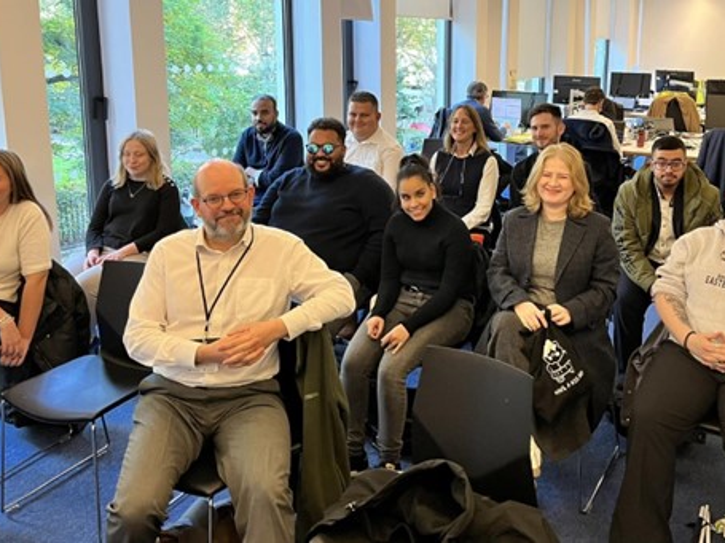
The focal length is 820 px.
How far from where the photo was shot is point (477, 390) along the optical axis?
2.11 metres

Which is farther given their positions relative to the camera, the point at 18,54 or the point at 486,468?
the point at 18,54

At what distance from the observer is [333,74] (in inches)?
242

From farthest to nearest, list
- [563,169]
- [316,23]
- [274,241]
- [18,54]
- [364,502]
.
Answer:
[316,23] > [18,54] > [563,169] > [274,241] > [364,502]

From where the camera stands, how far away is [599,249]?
112 inches

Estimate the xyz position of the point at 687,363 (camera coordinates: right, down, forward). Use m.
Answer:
(1.01, 0.29, 2.49)

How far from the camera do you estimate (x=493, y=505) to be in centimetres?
189

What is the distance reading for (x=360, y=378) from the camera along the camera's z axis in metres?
2.97

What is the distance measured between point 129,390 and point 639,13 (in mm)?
13677

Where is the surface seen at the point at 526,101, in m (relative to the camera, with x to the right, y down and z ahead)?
(1.51, -1.57, 7.44)

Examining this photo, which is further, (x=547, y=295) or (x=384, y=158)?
(x=384, y=158)

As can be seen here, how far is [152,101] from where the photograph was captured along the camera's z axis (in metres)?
4.52

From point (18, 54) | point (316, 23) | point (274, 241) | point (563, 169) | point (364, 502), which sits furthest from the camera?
point (316, 23)

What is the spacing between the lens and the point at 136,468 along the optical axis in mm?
2093

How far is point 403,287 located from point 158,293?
1070 mm

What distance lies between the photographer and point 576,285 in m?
2.85

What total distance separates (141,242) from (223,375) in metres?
1.72

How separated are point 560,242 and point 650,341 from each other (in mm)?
471

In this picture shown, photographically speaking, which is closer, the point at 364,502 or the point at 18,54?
the point at 364,502

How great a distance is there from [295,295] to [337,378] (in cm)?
29

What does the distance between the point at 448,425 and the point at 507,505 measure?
341mm

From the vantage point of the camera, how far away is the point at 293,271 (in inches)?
95.2

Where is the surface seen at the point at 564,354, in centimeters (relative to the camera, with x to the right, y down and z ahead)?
(67, 27, 267)
